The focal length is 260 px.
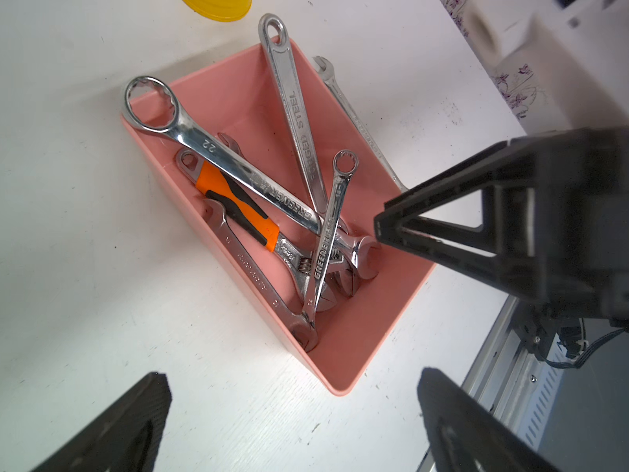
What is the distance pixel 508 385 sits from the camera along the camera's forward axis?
37.5 centimetres

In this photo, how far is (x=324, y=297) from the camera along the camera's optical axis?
0.885 ft

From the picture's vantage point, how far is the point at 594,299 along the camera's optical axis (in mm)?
116

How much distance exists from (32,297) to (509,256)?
301 millimetres

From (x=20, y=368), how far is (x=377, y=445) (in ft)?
1.029

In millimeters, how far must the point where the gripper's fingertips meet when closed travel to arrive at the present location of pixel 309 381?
185

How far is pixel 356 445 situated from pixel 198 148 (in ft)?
0.975

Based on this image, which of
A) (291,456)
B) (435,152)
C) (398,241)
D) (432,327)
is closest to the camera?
(398,241)

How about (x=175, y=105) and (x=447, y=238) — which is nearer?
(x=447, y=238)

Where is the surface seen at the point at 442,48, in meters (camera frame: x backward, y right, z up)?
(-0.473, 0.220, 0.306)

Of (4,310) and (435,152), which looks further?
(435,152)

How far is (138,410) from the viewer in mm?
75

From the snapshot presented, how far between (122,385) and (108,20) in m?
0.313

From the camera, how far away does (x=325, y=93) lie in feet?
0.778

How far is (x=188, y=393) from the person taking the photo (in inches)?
8.41

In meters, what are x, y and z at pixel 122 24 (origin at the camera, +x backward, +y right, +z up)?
(-0.247, -0.191, 0.197)

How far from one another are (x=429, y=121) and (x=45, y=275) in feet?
1.596

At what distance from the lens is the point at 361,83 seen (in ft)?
1.226

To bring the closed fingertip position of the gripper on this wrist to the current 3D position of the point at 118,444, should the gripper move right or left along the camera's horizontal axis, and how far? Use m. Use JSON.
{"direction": "left", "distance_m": 0.045}

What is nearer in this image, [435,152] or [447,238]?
[447,238]

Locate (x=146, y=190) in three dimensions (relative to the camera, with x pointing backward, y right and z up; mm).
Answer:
(-228, -151, 38)

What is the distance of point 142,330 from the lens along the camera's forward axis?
0.207 m

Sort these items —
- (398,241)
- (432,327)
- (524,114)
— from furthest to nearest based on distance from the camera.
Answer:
(524,114) > (432,327) > (398,241)

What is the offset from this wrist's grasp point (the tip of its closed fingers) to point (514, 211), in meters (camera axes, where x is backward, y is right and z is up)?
(-0.025, 0.092, 0.059)

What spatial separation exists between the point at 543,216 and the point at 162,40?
0.343m

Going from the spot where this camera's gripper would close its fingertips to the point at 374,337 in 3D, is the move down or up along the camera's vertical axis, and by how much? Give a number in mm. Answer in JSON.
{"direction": "down", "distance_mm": 24}

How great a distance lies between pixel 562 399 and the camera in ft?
1.368
